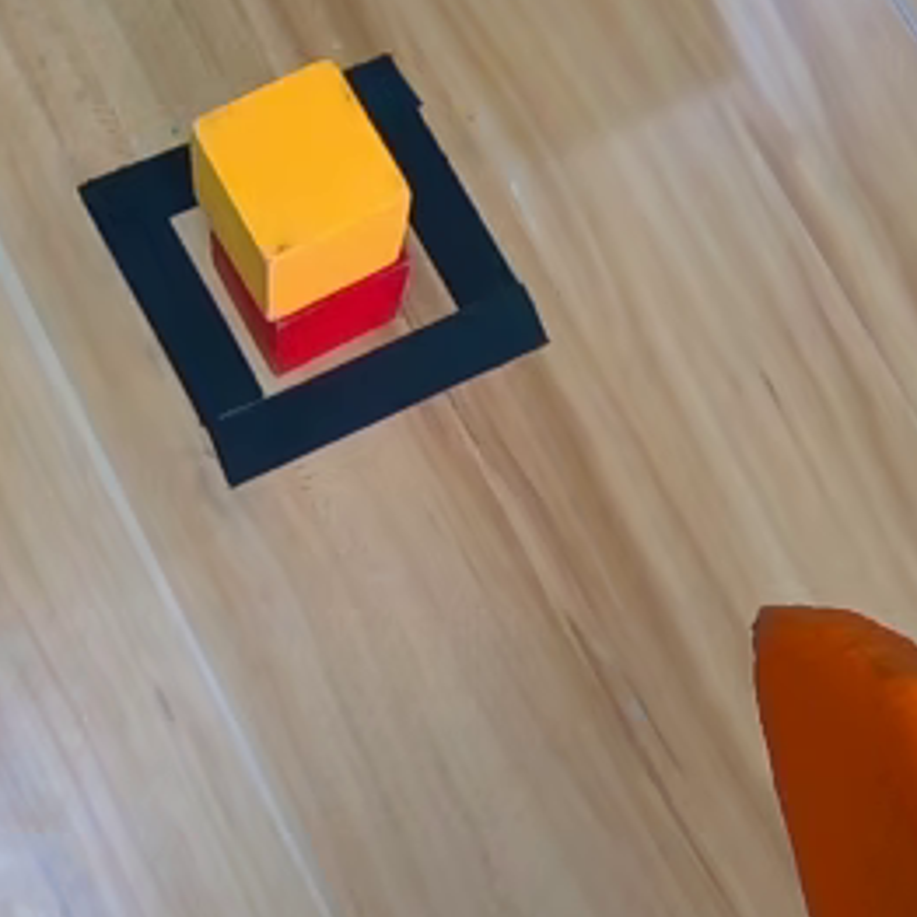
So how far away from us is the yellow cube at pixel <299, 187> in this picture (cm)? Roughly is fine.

32 cm.

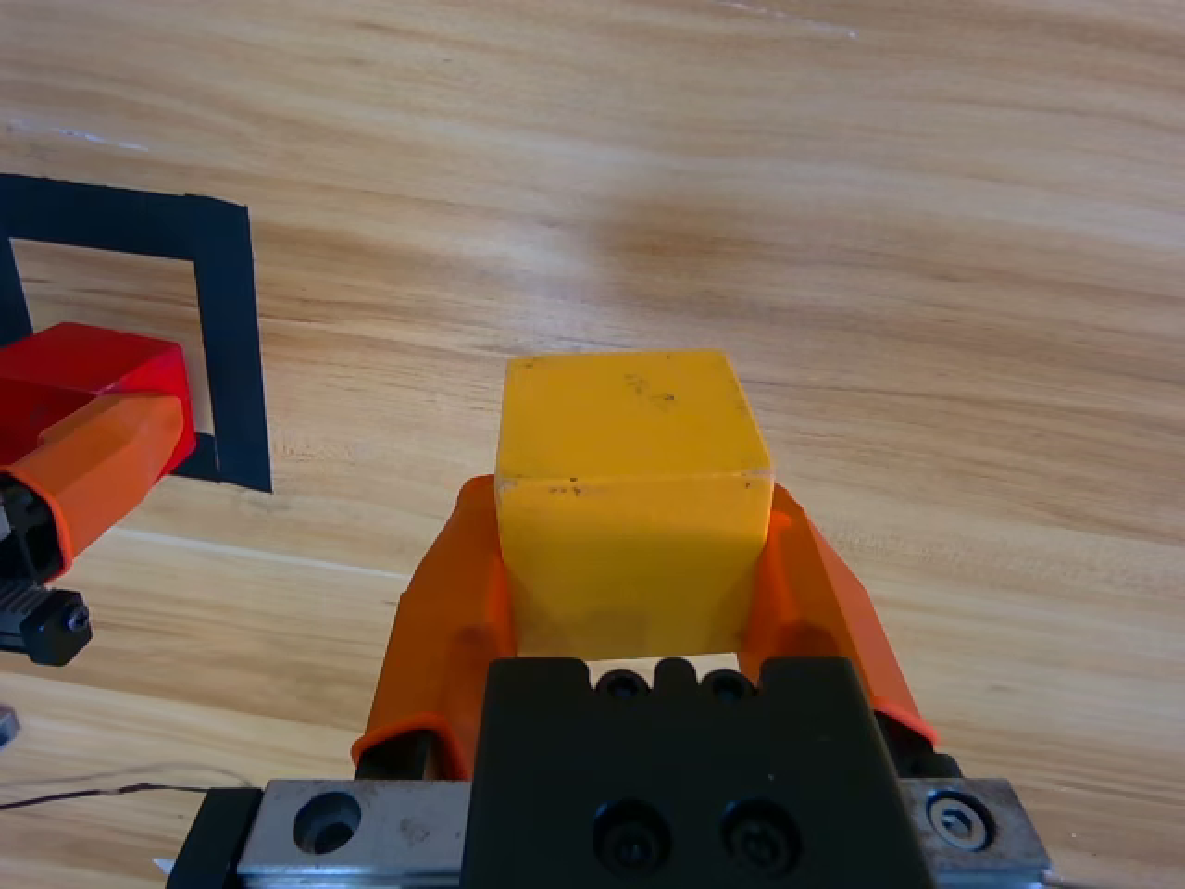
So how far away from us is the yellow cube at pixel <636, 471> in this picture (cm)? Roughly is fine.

11 cm.

